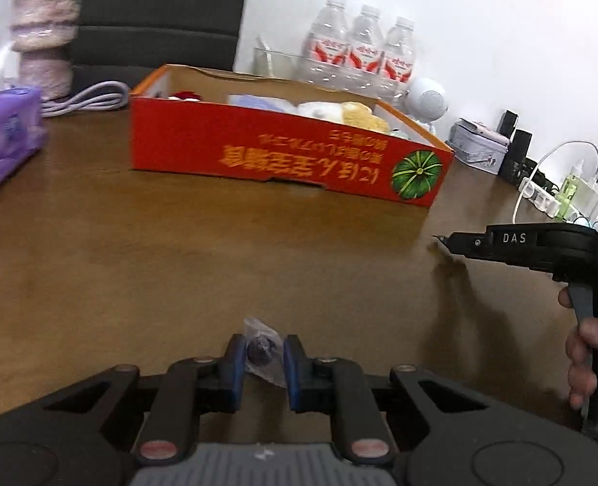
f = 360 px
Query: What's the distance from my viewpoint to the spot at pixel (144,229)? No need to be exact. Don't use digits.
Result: Twenty-three centimetres
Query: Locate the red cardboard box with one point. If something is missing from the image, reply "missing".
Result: (267,157)
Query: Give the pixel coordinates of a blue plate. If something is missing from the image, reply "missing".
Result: missing
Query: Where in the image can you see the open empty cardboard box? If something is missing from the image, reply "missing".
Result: missing
